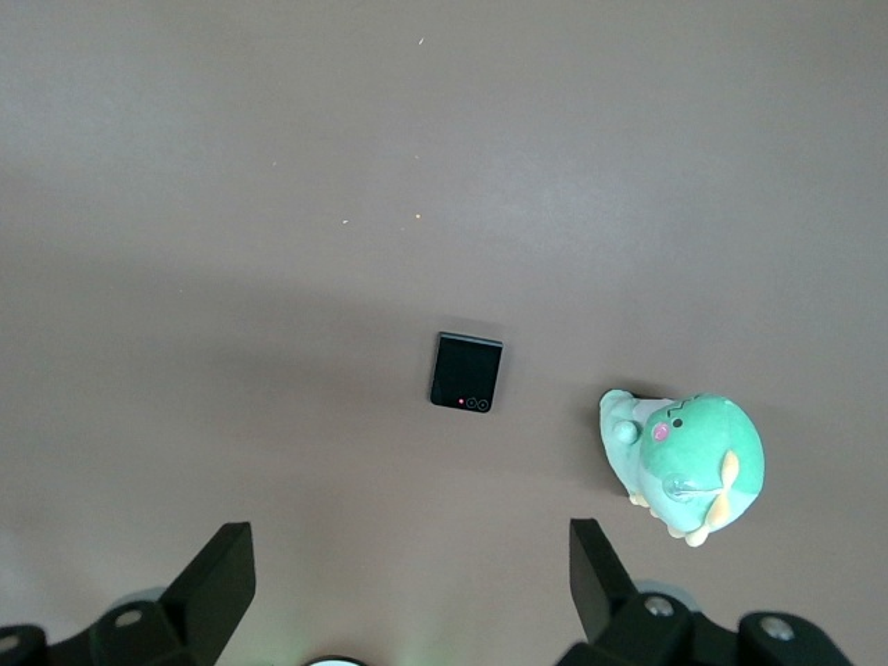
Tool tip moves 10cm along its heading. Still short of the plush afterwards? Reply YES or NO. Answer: YES
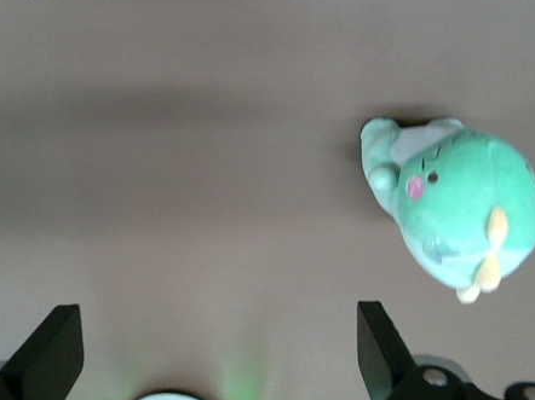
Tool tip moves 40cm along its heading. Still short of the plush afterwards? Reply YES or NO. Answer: NO
